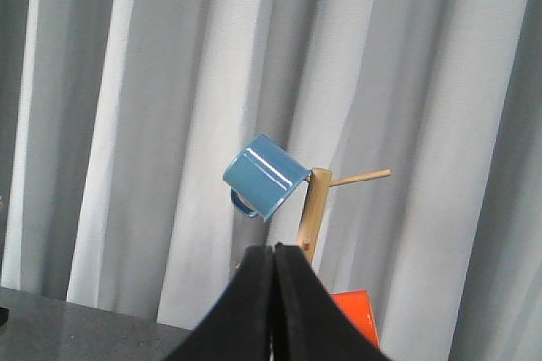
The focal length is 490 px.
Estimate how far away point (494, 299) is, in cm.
65.5
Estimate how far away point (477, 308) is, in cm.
66.8
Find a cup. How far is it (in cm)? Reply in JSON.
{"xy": [262, 175], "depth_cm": 48.9}
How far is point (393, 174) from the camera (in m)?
0.663
